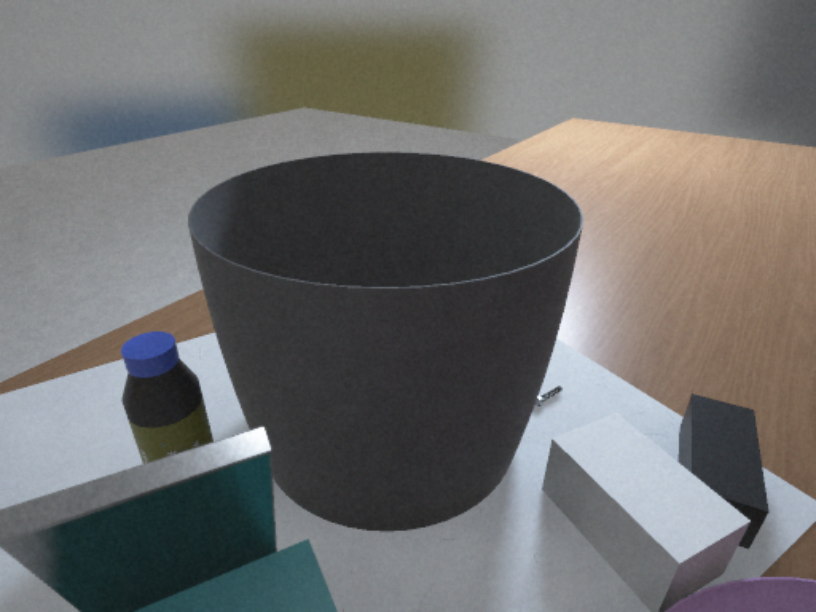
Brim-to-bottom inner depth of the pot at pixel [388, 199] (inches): 7.3 in
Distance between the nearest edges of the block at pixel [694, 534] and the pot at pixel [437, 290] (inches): 0.7 in
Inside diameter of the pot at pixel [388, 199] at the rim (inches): 9.2 in
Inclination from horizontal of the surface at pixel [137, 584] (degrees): 71 degrees
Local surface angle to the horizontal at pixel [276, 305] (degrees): 89 degrees
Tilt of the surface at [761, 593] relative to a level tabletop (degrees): 33 degrees
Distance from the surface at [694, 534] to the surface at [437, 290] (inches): 7.8 in
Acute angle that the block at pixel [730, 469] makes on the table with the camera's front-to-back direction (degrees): 25 degrees
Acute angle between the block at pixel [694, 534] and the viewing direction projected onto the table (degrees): 27 degrees
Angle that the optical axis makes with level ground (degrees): 30 degrees
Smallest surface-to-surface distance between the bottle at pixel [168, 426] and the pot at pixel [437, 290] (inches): 0.8 in
